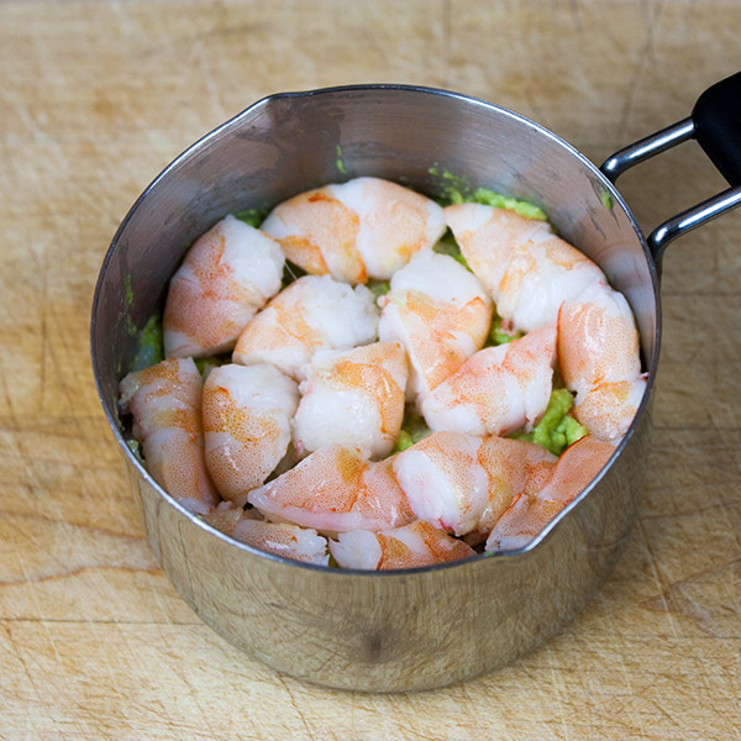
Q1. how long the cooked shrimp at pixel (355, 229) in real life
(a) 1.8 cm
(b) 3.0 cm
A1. b

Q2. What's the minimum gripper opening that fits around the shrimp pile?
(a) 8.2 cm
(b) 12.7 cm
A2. a

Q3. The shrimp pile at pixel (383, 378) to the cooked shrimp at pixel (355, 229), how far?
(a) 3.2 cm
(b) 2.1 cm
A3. a

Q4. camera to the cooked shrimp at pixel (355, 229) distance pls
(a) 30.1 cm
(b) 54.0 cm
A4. a

